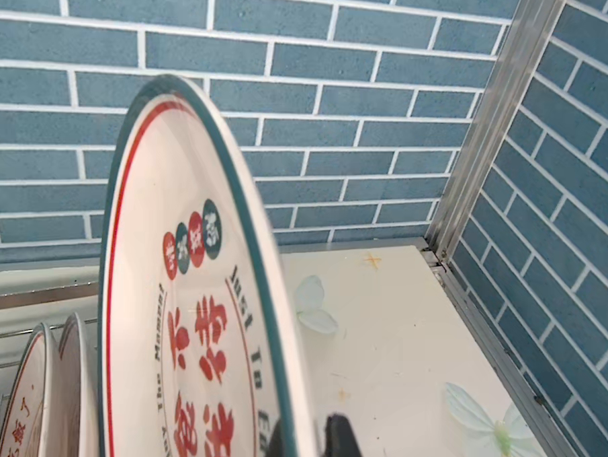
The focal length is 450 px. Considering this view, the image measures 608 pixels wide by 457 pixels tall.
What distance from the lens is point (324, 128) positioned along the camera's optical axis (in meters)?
0.540

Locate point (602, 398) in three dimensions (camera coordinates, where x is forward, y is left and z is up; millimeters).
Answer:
(487, -310, -163)

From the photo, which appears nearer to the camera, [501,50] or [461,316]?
[501,50]

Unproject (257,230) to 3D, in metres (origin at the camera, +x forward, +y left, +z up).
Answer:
(0.086, 0.009, 0.000)

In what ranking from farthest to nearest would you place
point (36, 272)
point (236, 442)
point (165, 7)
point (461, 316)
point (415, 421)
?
1. point (461, 316)
2. point (36, 272)
3. point (415, 421)
4. point (165, 7)
5. point (236, 442)

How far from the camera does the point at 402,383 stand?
49.4cm

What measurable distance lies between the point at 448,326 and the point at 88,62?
0.480m

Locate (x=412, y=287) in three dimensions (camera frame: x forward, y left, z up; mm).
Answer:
(600, -141, -70)

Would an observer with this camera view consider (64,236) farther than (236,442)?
Yes

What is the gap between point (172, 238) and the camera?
172 millimetres

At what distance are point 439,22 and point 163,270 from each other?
445 millimetres

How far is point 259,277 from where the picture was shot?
0.084m

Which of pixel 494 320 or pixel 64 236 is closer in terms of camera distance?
pixel 64 236

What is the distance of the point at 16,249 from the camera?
52.8cm

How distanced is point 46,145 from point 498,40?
0.524 m

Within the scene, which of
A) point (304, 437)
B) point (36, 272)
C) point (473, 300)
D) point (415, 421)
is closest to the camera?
point (304, 437)

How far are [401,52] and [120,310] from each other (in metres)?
0.421

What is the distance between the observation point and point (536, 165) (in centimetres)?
54.6

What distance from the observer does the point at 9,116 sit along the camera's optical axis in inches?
17.06

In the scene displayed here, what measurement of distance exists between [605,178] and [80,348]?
0.497 meters

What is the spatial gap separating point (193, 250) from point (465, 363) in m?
0.449

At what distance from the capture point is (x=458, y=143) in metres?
0.615

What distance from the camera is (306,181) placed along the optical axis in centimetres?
58.3
